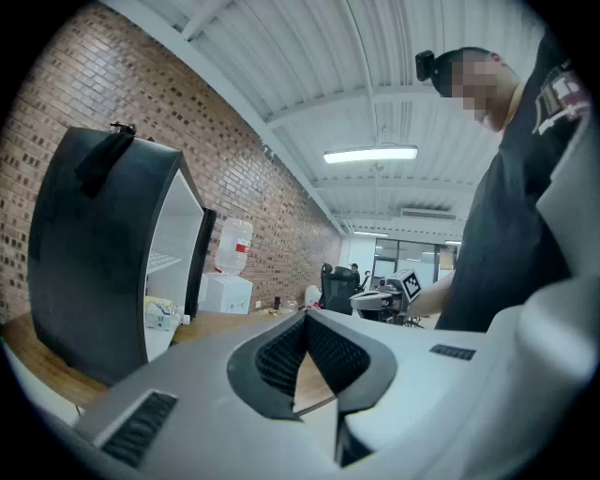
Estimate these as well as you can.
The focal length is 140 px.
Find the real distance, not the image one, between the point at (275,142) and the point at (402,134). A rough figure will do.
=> Approximately 1.7 m
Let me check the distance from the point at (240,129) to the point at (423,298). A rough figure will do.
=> Approximately 1.9 m
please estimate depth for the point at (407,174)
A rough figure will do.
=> Approximately 2.0 m
